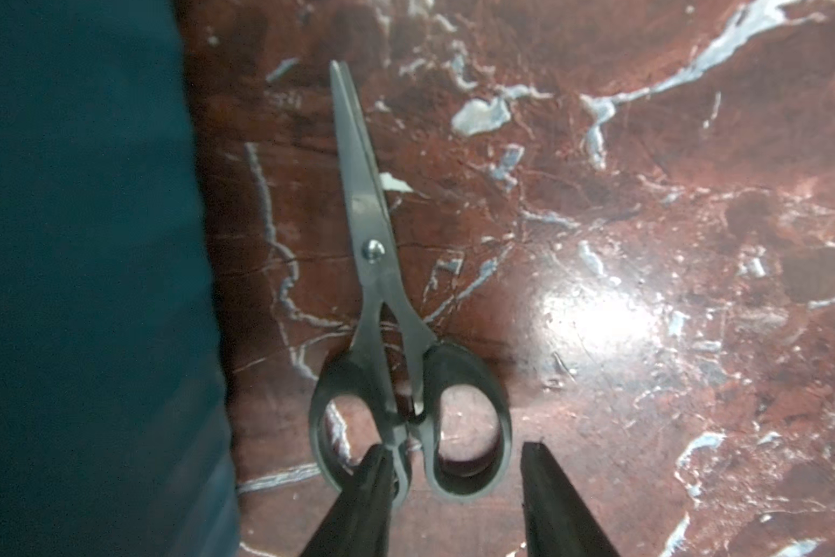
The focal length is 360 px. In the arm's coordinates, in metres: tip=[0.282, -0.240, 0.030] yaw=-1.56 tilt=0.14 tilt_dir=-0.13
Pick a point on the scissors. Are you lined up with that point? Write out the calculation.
Scissors: at (444, 365)
Spot straight below the gripper: (455, 413)
Error right in the image ≈ -0.003 m
Error up in the image ≈ 0.019 m
Image right, in the arm's axes = (cos(yaw), sin(yaw)) = (cos(-1.56), sin(-1.56)) = (0.011, -1.000)
Image up, in the arm's axes = (-sin(yaw), cos(yaw)) = (1.000, 0.011)
Move = error right × image right + error up × image up = -0.003 × (0.011, -1.000) + 0.019 × (1.000, 0.011) = (0.019, 0.003) m
New position = tip + move = (0.282, -0.240) + (0.019, 0.003) = (0.301, -0.237) m
Length of the move = √(0.019² + 0.003²) = 0.019 m
Lined up (within 0.02 m)? 0.019 < 0.02, so yes
